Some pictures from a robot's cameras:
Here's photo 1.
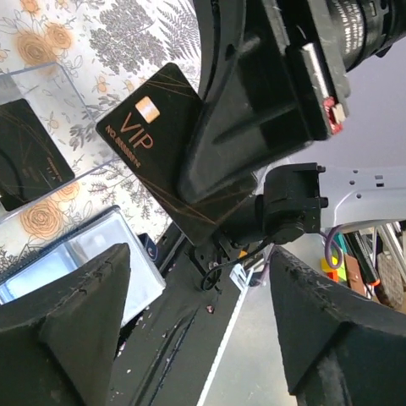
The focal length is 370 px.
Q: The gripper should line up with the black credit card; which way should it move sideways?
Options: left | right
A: left
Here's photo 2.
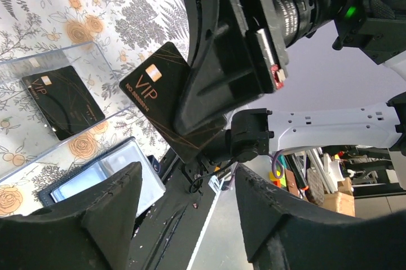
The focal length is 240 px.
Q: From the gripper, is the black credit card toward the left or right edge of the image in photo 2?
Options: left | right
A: left
